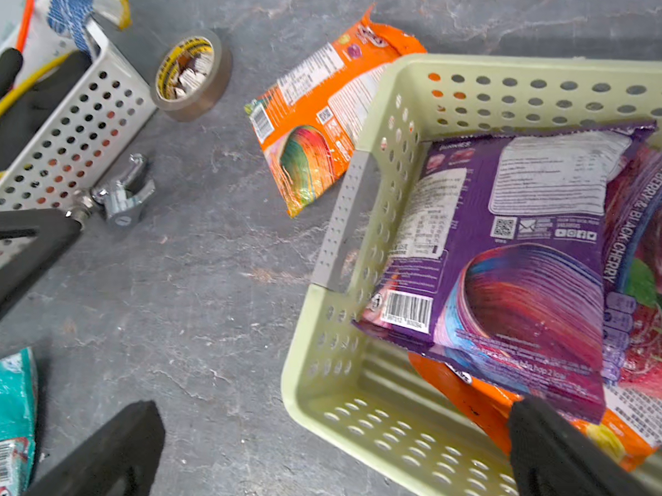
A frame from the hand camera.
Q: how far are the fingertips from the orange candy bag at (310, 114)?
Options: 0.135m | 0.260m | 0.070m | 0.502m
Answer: 0.260m
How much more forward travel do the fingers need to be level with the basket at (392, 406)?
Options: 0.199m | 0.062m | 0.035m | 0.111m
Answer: 0.111m
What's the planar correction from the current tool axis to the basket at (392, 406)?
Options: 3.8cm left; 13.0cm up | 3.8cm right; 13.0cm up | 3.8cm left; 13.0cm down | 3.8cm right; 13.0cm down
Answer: 3.8cm right; 13.0cm down
